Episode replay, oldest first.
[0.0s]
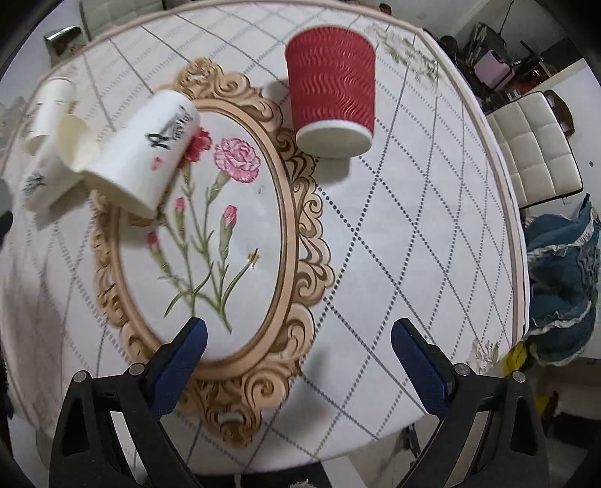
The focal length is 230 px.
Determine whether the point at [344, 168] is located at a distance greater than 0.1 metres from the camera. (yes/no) yes
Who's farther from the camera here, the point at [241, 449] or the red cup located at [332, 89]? the point at [241, 449]
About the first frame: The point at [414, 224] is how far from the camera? 0.203 metres
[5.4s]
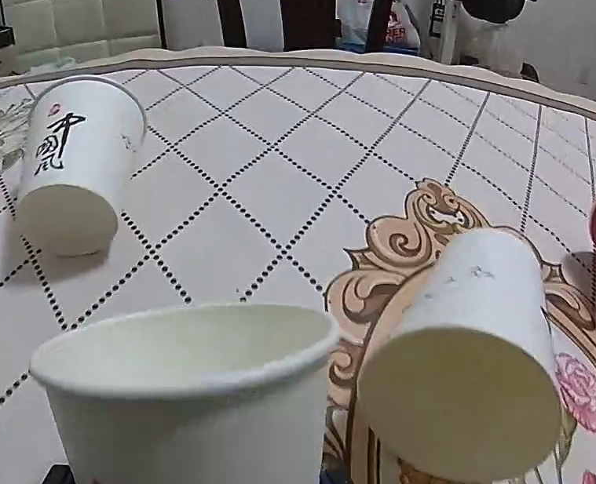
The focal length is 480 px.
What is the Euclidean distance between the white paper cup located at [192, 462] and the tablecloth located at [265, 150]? 0.266 metres
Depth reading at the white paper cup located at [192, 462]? 0.073 metres
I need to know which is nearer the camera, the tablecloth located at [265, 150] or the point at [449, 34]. the tablecloth located at [265, 150]
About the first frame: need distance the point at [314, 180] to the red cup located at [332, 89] 0.079 metres
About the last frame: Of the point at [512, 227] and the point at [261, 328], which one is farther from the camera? the point at [512, 227]
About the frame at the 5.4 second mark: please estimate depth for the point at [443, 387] 0.143 metres
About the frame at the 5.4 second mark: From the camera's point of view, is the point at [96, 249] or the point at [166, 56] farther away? the point at [166, 56]
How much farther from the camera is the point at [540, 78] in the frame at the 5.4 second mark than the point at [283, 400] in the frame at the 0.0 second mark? 2.103 metres
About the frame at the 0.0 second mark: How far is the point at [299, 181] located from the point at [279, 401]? 0.185 metres
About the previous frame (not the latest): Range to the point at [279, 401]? 0.166 metres
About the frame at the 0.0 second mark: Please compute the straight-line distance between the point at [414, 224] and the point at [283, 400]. 0.199 metres
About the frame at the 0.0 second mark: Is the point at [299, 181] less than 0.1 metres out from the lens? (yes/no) no
